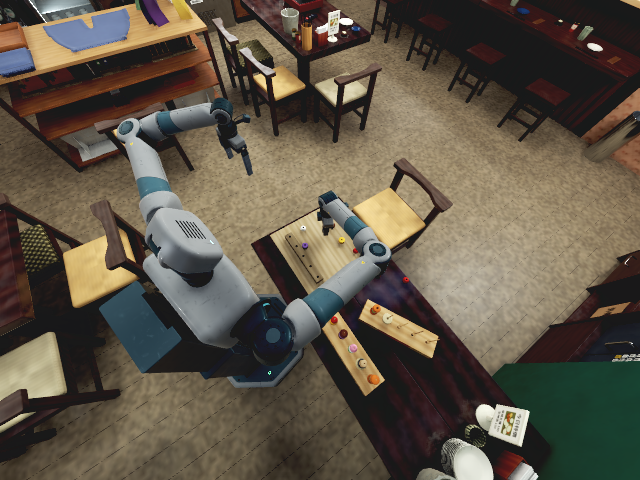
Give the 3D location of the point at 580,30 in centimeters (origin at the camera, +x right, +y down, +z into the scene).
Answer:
(257.8, -207.3, 250.0)

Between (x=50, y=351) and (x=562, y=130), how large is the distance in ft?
16.223

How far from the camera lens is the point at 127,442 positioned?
1.525 meters

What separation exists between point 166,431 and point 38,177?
101.88 inches

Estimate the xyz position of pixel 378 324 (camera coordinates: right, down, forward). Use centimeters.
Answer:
(26.1, 37.7, 112.6)

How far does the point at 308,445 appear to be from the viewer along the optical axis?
1.551m

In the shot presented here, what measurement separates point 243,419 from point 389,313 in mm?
1217

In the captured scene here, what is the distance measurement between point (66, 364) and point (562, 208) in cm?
401.0

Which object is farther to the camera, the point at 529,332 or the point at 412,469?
the point at 529,332

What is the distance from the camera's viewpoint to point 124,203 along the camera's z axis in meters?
2.283

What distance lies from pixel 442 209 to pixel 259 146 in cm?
194.2

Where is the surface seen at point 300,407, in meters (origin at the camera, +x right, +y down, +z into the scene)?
(-0.126, 1.086, 1.637)

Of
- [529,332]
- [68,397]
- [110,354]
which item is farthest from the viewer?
[529,332]

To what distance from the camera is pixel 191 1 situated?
3262 mm

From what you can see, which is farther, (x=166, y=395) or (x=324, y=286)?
(x=166, y=395)

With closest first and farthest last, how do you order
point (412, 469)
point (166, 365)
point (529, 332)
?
point (166, 365), point (412, 469), point (529, 332)

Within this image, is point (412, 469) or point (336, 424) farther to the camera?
point (336, 424)

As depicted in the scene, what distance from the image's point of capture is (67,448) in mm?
1502

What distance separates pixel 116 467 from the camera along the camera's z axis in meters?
1.472

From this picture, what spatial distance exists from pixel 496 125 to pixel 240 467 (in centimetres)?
396.9

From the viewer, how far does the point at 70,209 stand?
7.331 feet

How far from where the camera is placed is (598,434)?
2.959 ft

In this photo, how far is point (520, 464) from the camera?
886mm
